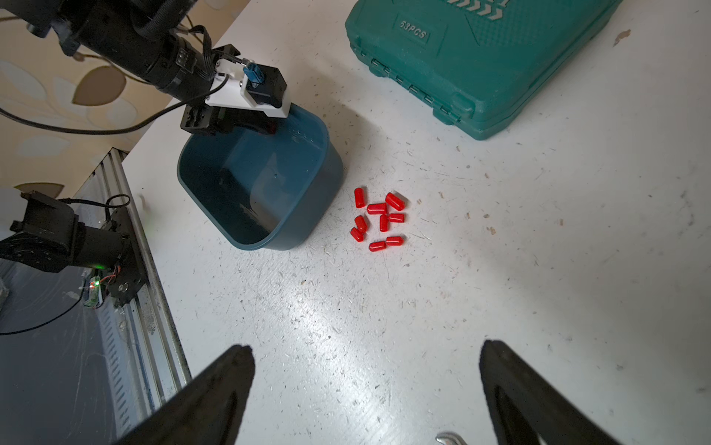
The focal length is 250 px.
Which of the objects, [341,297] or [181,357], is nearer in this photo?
[341,297]

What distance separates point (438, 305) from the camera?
240 millimetres

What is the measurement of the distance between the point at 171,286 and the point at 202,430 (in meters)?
0.41

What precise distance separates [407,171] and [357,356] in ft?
0.64

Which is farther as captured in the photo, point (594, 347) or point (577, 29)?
point (577, 29)

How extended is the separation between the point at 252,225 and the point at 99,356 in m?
0.34

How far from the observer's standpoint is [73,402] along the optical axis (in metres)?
0.40

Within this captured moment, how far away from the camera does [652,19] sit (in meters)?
0.24

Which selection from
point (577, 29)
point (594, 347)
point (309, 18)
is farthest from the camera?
point (309, 18)

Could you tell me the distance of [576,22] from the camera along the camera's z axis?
21.5 centimetres

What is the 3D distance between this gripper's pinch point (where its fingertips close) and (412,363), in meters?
0.17

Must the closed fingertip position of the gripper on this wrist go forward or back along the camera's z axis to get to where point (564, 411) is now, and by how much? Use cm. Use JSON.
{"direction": "back", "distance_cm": 3.4}

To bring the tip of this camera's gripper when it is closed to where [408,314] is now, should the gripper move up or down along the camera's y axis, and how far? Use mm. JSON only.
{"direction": "down", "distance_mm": 39}

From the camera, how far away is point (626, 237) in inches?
7.95

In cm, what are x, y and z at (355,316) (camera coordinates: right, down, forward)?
(-0.6, 9.8, 26.8)

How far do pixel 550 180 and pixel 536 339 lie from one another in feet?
0.44

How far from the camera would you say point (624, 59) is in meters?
0.24

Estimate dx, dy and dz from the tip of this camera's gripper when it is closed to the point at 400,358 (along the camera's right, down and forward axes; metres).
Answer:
(0.038, 0.075, 0.145)

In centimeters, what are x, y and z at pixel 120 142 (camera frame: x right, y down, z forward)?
(-58.6, -17.1, 60.6)

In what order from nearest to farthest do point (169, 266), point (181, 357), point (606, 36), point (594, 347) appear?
point (594, 347), point (606, 36), point (181, 357), point (169, 266)

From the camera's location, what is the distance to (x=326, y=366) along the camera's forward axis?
265 millimetres

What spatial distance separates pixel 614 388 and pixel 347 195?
0.28m

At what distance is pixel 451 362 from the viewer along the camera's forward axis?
0.22 metres

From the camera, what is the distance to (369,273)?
27.5cm

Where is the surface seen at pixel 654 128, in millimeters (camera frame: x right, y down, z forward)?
(254, -73, 214)

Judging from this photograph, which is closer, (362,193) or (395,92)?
(362,193)

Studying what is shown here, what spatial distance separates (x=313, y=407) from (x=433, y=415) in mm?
121
